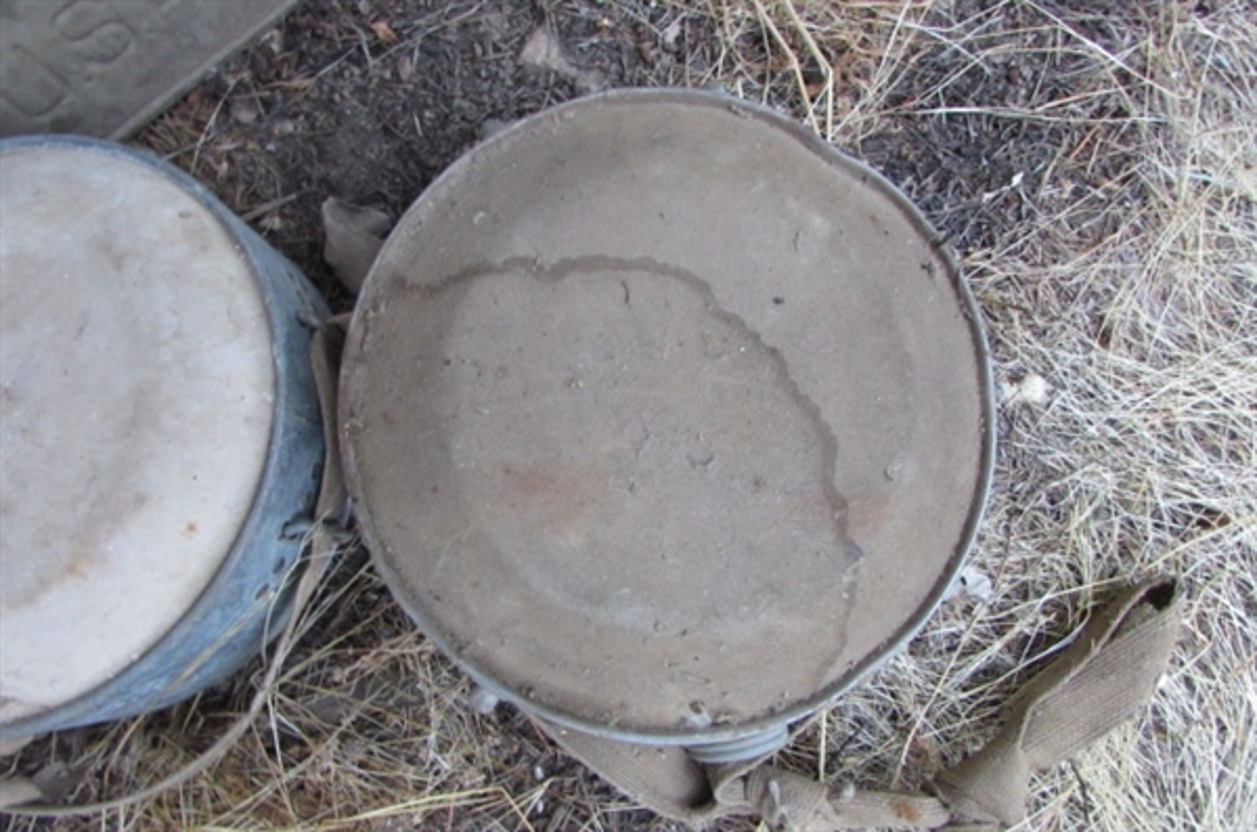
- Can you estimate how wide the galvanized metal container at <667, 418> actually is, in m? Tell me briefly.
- The galvanized metal container at <667, 418> is roughly 0.29m across.
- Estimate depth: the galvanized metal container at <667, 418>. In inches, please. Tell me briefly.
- Measured from the camera, the galvanized metal container at <667, 418> is 29in away.
